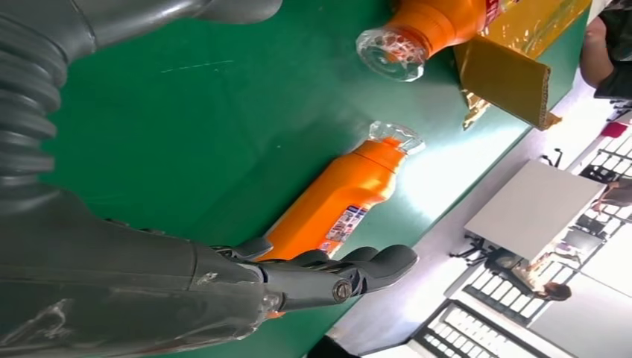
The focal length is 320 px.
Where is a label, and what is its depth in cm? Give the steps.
Pixel: (352, 216)
Edges: (333, 241), (359, 207)
Size in pixels = √((359 - 333)² + (241 - 207)²) = 43 px
True size ≈ 4.8 cm
Distance = focal length · true size / size in pixels = 320 · 4.8 / 43 = 35.7 cm
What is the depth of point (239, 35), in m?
0.258
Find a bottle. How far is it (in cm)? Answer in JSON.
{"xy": [354, 186], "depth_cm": 35.9}
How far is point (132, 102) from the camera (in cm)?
22.9
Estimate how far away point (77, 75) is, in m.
0.202
